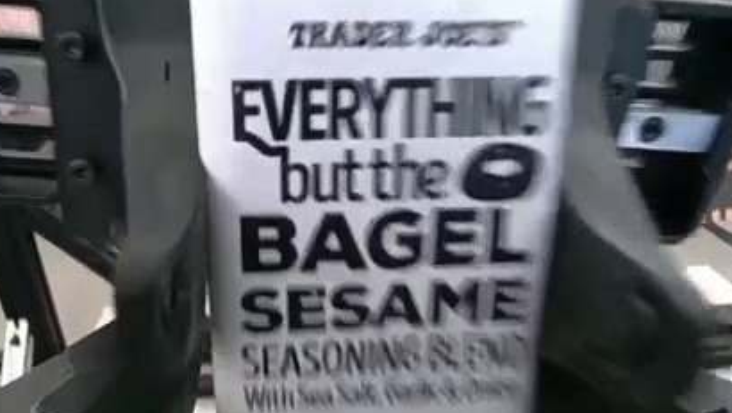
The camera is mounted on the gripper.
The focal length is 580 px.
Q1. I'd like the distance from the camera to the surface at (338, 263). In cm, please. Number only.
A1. 7.2

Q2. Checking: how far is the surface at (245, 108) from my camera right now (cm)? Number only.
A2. 6.4

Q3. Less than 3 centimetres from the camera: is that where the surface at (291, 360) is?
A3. no

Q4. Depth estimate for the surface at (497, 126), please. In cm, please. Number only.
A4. 7.0

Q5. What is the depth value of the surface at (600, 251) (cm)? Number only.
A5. 7.2

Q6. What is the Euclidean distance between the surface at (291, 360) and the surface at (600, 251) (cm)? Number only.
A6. 4.0

